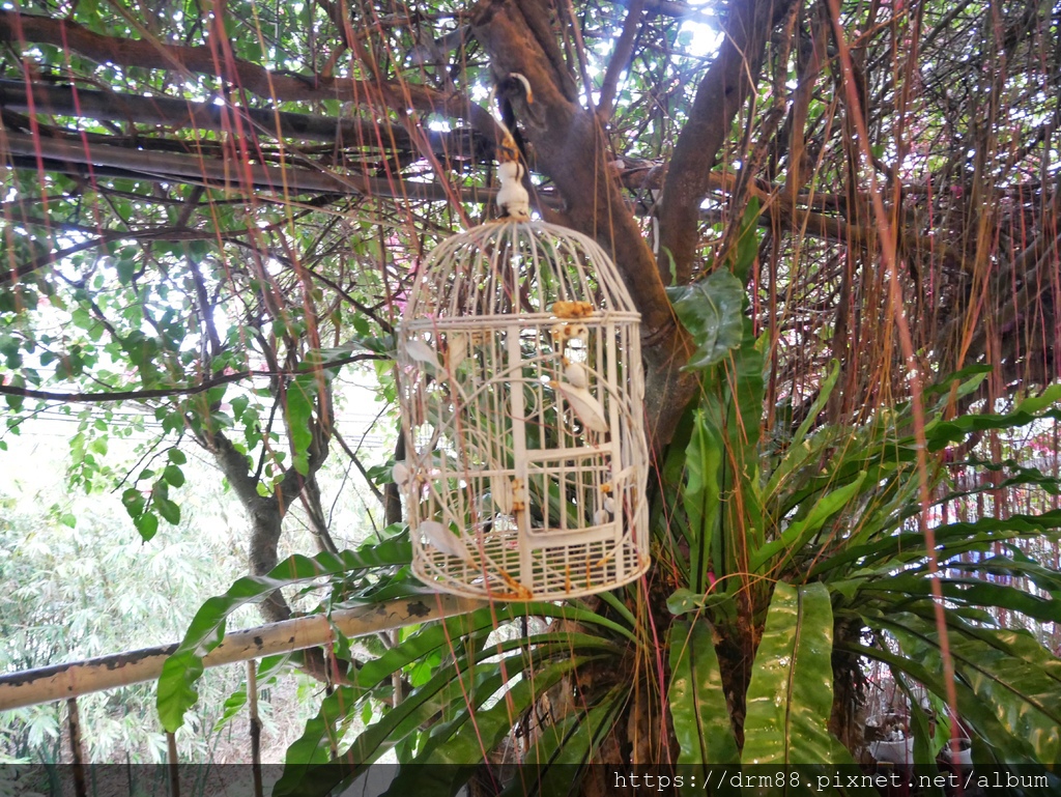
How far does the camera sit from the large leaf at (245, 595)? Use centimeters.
116.8

